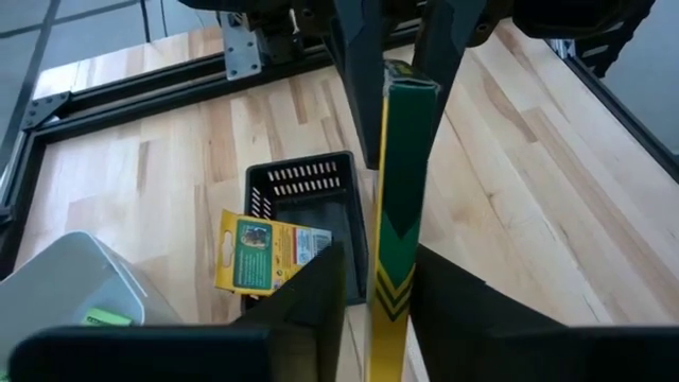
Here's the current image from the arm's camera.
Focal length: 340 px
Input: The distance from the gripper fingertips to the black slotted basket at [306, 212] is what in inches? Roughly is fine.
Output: Roughly 11 in.
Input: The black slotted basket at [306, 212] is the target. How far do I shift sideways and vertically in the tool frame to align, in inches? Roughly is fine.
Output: 2 in to the left, 4 in down.
